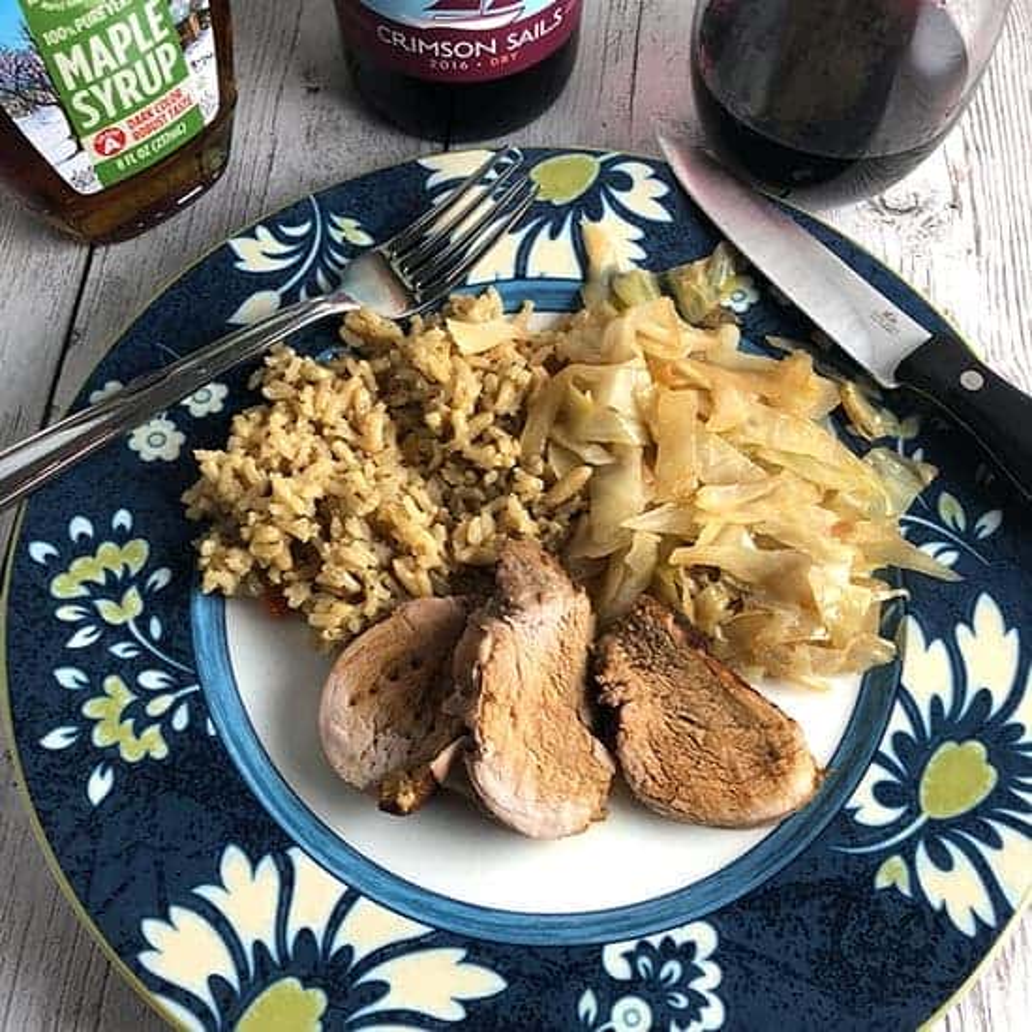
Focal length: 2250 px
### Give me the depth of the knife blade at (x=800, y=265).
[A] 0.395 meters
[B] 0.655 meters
[B]

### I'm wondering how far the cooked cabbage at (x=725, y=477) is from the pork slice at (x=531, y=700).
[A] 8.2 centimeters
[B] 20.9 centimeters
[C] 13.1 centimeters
[A]

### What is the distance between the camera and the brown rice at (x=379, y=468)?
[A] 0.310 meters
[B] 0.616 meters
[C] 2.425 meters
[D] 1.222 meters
[B]

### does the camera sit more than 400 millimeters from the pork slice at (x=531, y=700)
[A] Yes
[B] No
[A]

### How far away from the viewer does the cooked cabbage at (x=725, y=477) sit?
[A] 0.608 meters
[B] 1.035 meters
[A]

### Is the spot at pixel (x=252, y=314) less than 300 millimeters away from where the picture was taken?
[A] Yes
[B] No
[B]

